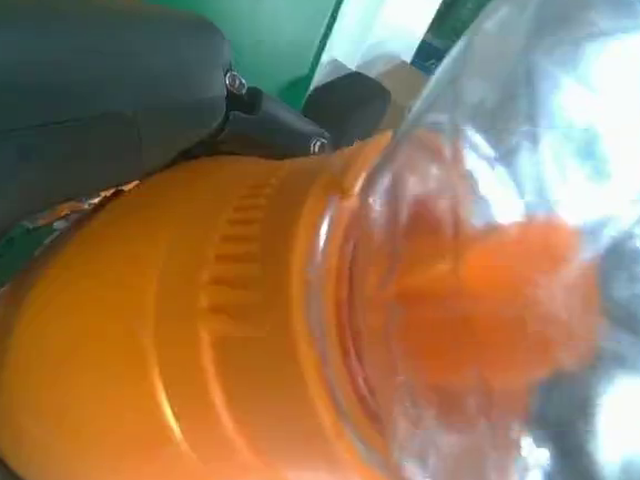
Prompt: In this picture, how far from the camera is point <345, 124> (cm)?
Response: 91.7 centimetres

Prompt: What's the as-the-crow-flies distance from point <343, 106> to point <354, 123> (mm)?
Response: 53 millimetres

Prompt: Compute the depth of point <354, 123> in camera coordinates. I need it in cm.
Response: 92.2 centimetres

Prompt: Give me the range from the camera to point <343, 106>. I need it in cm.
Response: 95.0 centimetres

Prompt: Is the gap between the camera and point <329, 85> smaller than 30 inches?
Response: no

